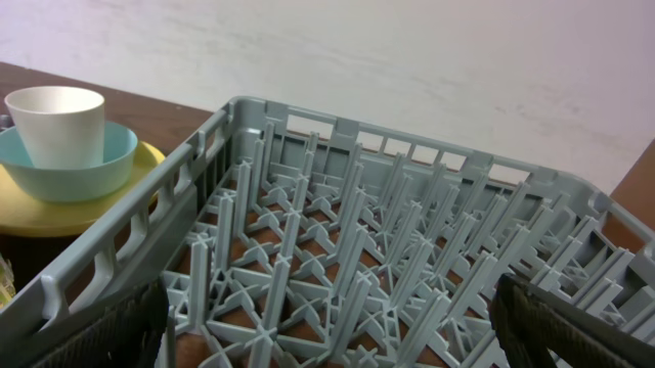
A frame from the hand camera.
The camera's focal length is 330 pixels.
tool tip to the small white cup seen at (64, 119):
0.325 m
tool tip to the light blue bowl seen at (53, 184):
0.323 m
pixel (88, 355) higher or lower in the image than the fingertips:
lower
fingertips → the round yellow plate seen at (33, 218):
0.333 m
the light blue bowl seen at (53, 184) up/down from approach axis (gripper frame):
down: 0.055 m
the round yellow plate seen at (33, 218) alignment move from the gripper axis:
left: 0.265 m, down: 0.082 m
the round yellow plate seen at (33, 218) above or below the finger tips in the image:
above
